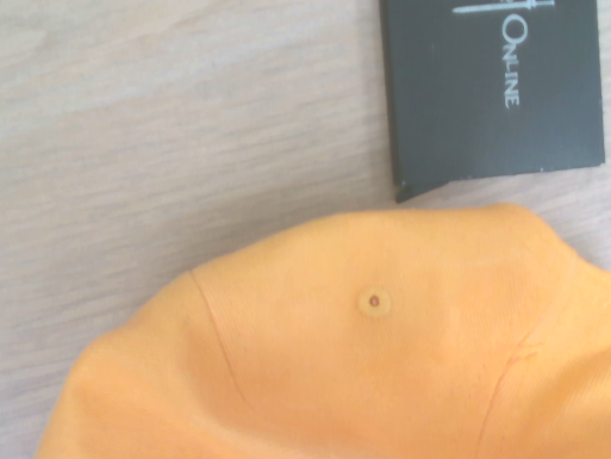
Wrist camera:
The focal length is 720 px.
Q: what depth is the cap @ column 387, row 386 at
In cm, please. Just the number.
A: 18.1
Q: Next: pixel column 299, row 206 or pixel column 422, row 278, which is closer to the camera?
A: pixel column 422, row 278
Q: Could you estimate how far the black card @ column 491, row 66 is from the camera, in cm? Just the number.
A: 20.2
